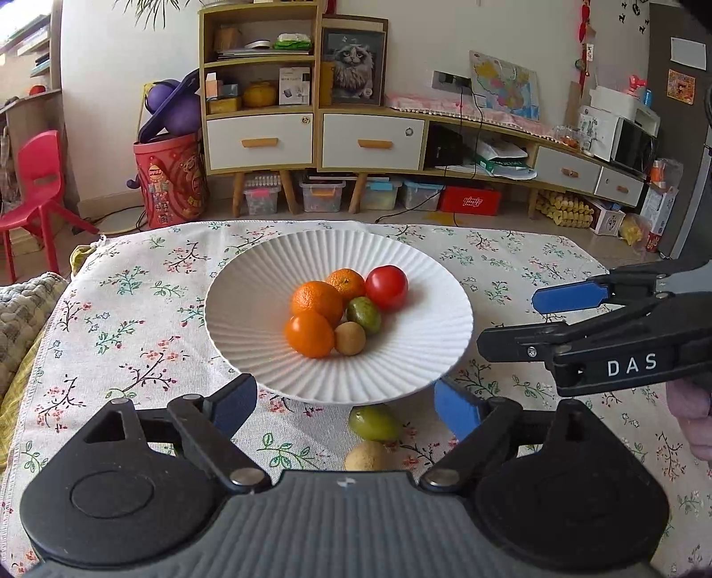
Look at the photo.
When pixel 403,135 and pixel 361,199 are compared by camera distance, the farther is pixel 361,199.
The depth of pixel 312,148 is 1.046m.
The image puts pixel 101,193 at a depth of 1.187m.
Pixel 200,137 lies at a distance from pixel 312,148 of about 0.419m.
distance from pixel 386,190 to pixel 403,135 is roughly 0.240m
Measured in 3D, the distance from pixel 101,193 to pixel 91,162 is 0.164m.
